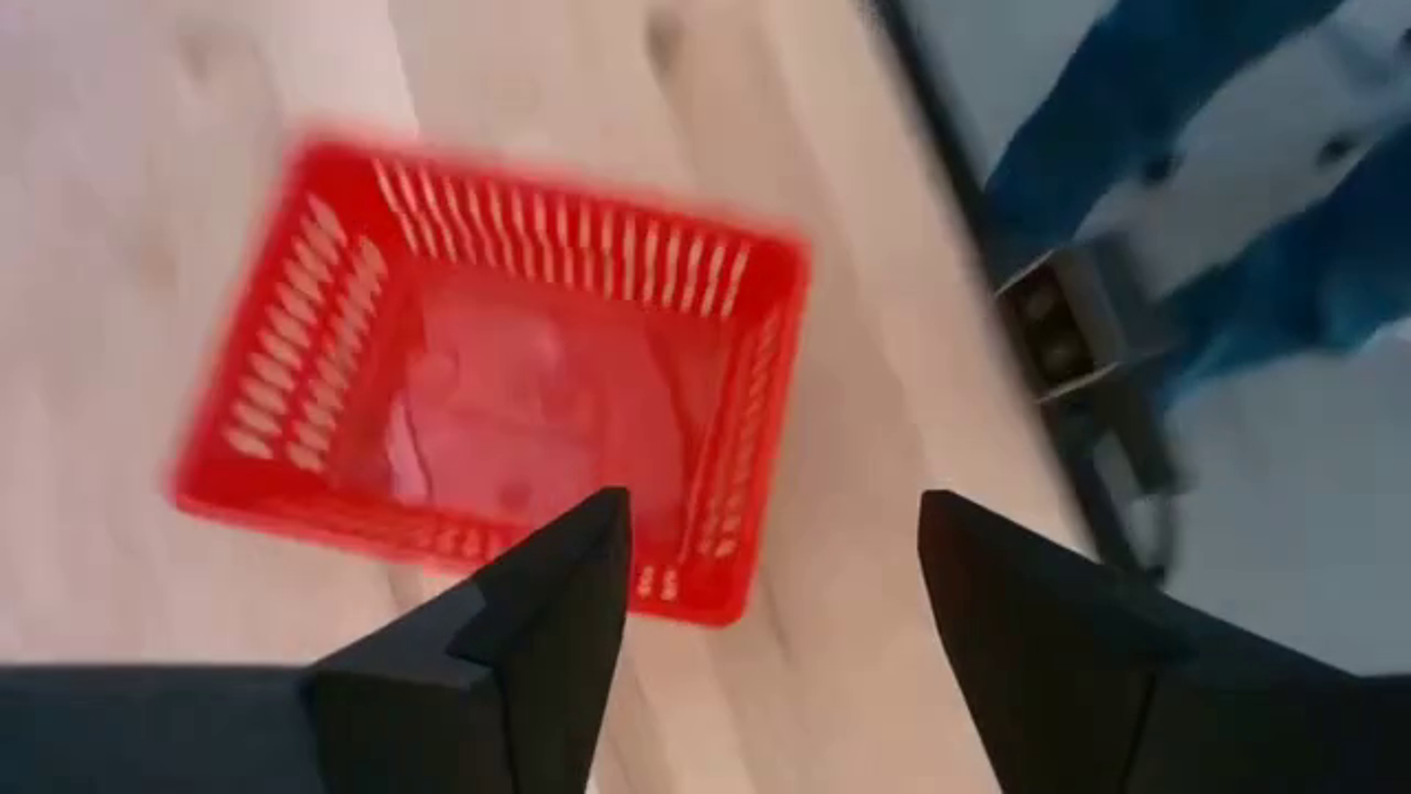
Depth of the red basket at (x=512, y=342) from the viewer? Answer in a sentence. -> I'd say 25.6 centimeters.
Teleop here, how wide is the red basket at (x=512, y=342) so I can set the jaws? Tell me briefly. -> Roughly 15.2 centimeters.
